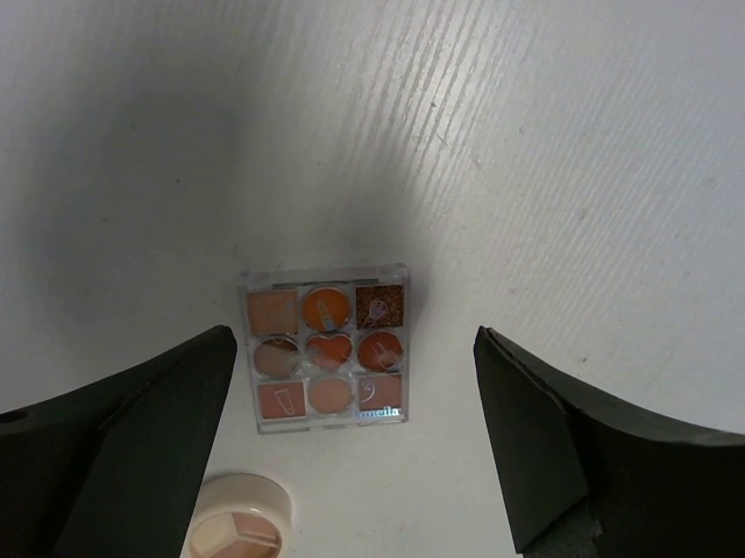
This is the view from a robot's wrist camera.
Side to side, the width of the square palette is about 6.6 centimeters.
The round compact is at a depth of 20.6 centimeters.
